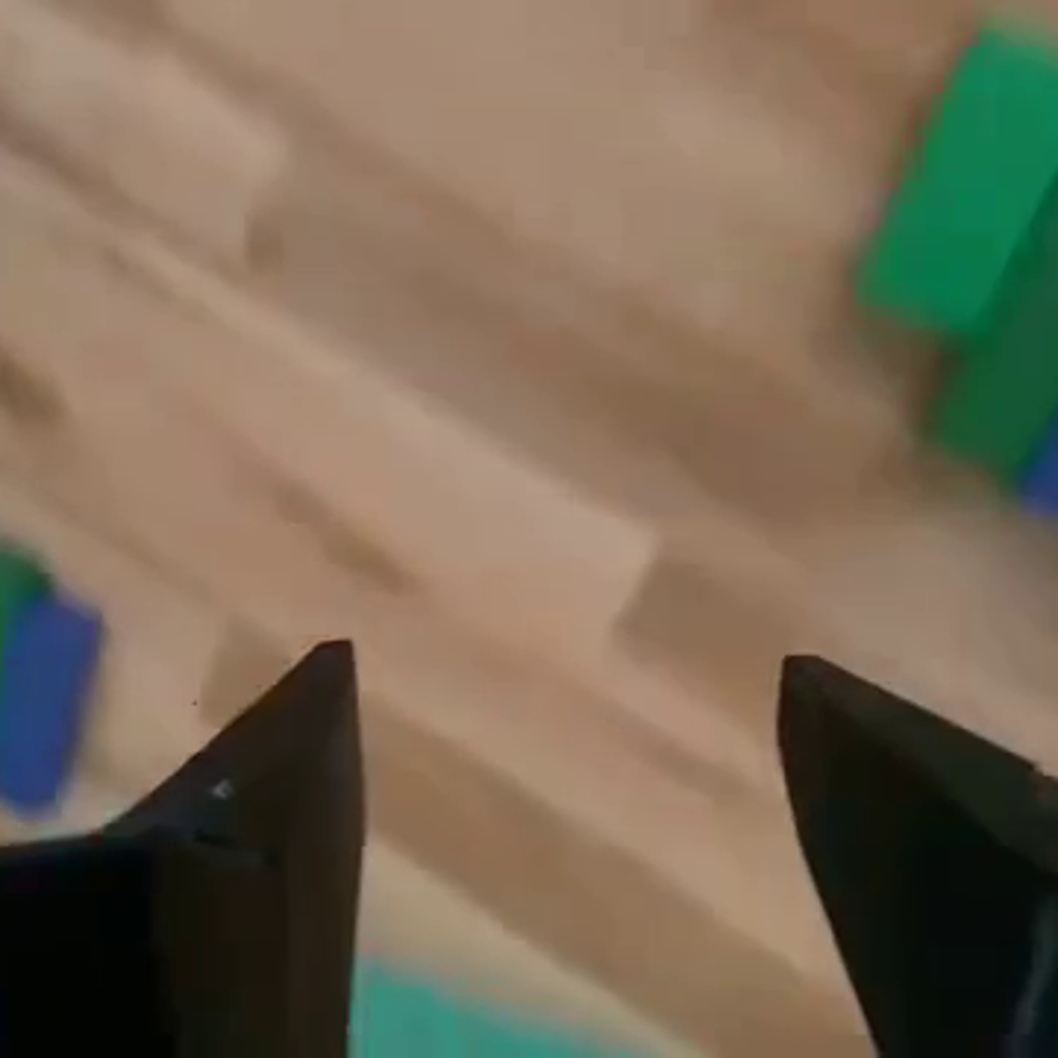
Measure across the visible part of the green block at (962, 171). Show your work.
Actual size ≈ 2.8 cm
Edge pixels: (920, 149), (1036, 211)
Size in pixels = √((1036 - 920)² + (211 - 149)²) = 132 px
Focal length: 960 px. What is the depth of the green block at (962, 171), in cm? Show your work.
Distance = focal length · actual size / size in pixels = 960 · 2.8 / 132 = 20.4 cm
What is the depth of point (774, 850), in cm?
26.3
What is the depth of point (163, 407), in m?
0.287
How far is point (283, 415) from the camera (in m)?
0.277
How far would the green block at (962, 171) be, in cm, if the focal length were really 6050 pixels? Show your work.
Distance = focal length · actual size / size in pixels = 6050 · 2.8 / 132 = 128.3 cm
